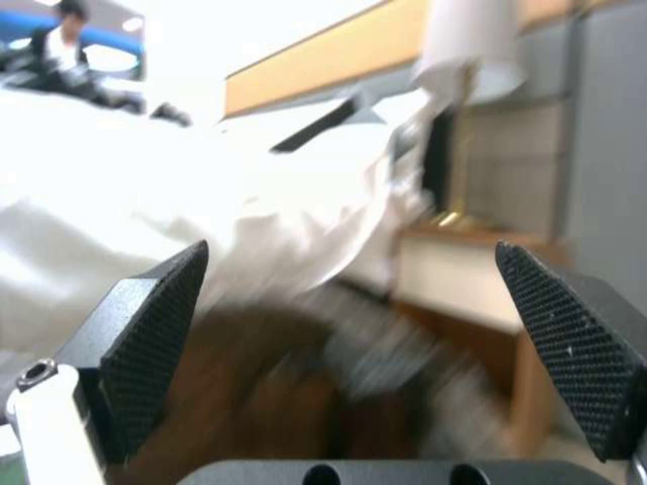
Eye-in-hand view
Can you tell how far pixel x=289, y=101 is from the camera? Round it. Approx. 187 centimeters
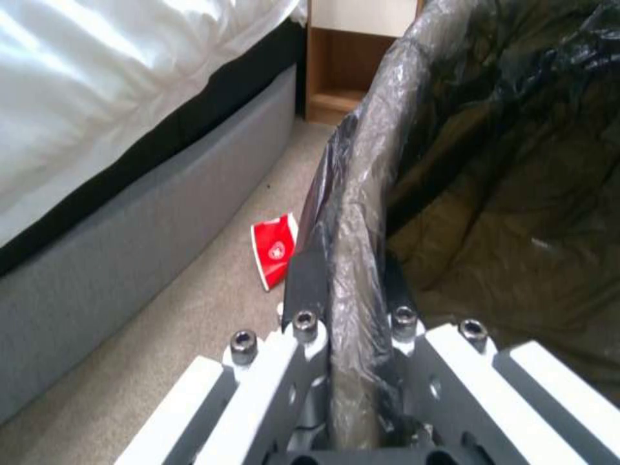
Can you tell how far pixel x=229, y=279 is from the camera? Round it. Approx. 64 centimeters
